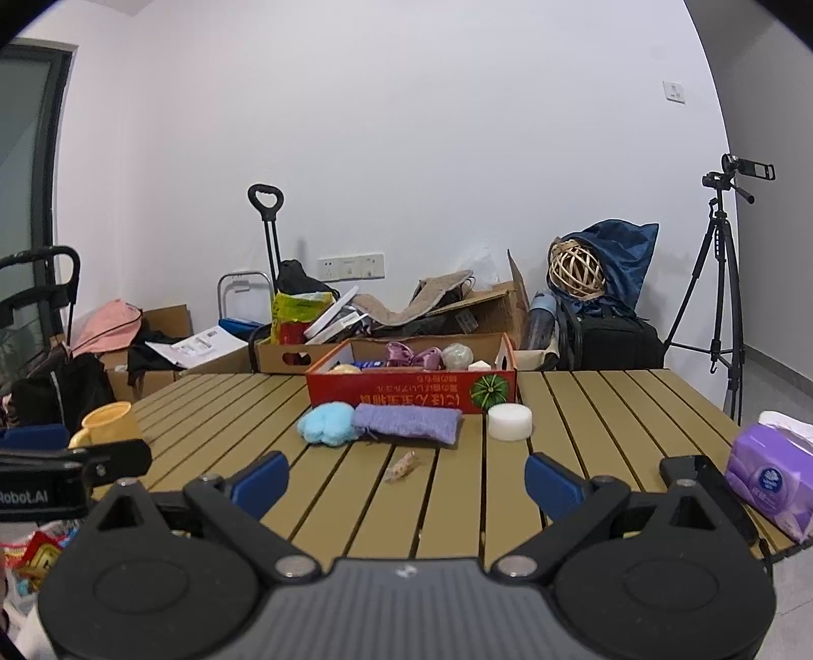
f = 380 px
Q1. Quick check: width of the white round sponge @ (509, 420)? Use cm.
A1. 5.7 cm

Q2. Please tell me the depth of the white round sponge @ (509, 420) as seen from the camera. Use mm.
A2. 458 mm

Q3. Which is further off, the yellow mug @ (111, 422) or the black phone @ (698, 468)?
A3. the yellow mug

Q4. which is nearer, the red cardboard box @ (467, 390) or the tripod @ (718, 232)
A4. the red cardboard box

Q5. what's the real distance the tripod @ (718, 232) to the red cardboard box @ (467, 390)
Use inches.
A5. 36.5 in

